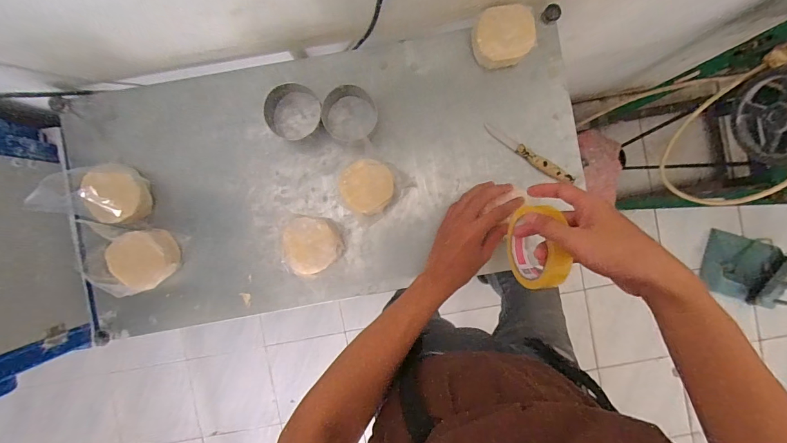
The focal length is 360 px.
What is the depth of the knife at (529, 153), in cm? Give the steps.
Edge pixels: (484, 127), (573, 183)
Real size across the line of sight ≈ 16.3 cm
Size in pixels = √((573 - 484)² + (183 - 127)²) = 105 px
Depth = focal length · real size / size in pixels = 360 · 16.3 / 105 = 55.9 cm
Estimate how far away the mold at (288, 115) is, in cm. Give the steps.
Edge pixels: (293, 83), (293, 142)
Real size across the line of sight ≈ 9.0 cm
Size in pixels = 142 - 83 = 59 px
Depth = focal length · real size / size in pixels = 360 · 9.0 / 59 = 54.9 cm
